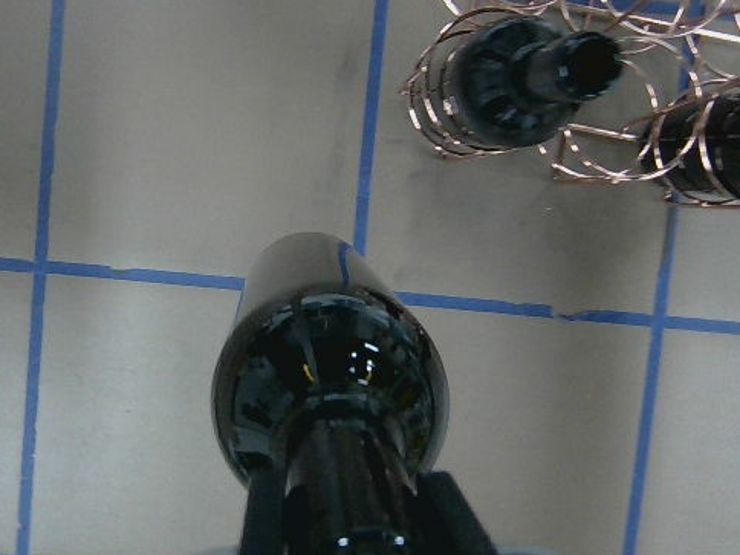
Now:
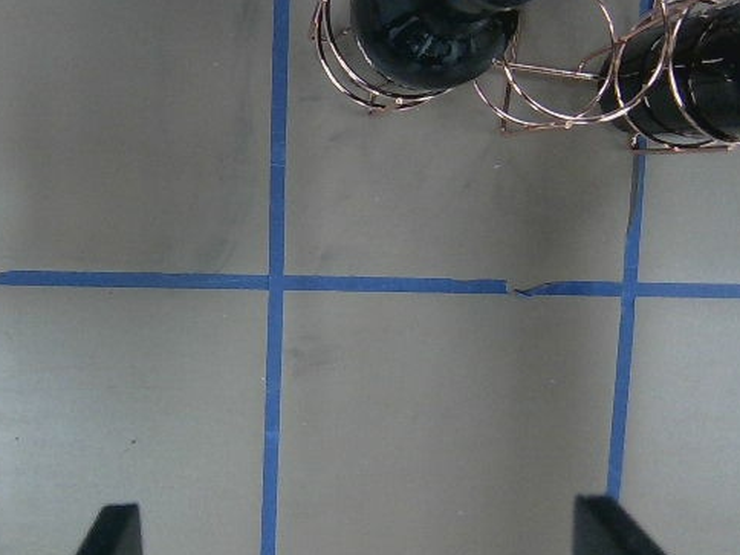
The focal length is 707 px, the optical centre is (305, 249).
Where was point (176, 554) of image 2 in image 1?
hidden
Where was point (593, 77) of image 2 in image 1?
[636, 138]
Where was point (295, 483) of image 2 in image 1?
hidden
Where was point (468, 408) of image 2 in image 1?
[512, 414]
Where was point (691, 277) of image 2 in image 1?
[713, 314]
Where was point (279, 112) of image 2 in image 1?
[367, 151]
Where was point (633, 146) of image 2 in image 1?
[667, 199]
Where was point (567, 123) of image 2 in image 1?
[614, 179]
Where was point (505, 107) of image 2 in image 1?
[559, 160]
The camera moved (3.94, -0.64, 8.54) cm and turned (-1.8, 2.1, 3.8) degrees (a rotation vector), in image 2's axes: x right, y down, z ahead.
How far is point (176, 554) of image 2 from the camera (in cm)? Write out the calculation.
In image 1: hidden, so can't triangulate
Depth by eye ≈ 48.2 cm
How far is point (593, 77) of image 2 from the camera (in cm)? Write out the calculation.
In image 1: (636, 138)
Lens distortion: small
Corrected for the turn = (636, 138) rotated by (1.8, -2.1, -3.8) degrees = (598, 96)
Shift in y = 96 − 77 = 19 px
Pixels from centre = 96 − 249 = -153 px
Depth = (focal length × move down − pixels from centre × move ahead) ÷ shift = (707 × (-0.64) − (-153) × 8.54) ÷ 19 = (-452.48 − (-1306.62)) ÷ 19 = 854.14 ÷ 19 = 45.0 cm
